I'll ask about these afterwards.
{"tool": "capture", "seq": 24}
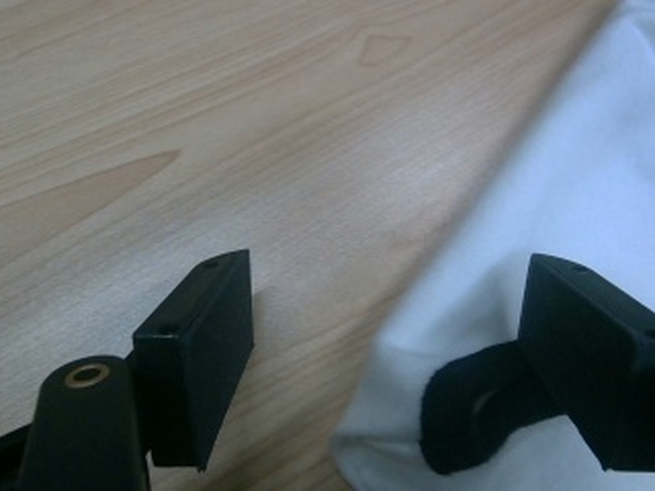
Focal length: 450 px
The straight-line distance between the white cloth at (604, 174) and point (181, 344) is 4.5 inches.
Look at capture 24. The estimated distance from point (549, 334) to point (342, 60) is 4.1 inches.
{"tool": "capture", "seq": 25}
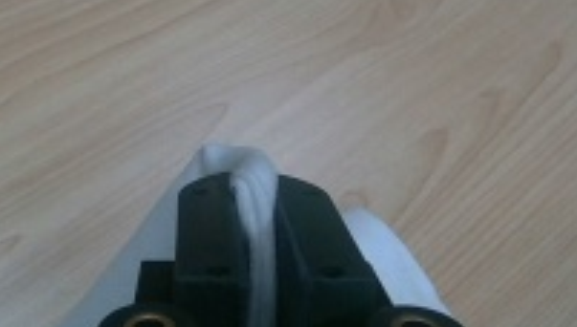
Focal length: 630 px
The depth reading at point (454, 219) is 10.0 inches.
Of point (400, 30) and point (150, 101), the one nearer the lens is point (150, 101).
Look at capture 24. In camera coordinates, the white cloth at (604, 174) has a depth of 4.6 inches.
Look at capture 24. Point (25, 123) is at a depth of 4.9 inches.
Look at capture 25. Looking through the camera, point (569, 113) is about 11.6 inches away.
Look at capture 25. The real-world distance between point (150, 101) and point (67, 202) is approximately 2.2 inches.
